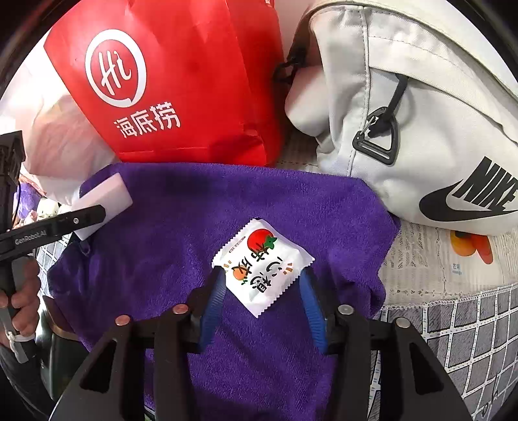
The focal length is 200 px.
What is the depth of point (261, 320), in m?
0.13
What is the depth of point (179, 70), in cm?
10.2
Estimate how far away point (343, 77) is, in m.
0.10
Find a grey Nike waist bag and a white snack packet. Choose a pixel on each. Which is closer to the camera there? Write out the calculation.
Grey Nike waist bag: at (407, 100), depth: about 8.3 cm
White snack packet: at (259, 260), depth: about 14.9 cm
Comparison: 8.3 < 14.9
Closer to the camera: grey Nike waist bag
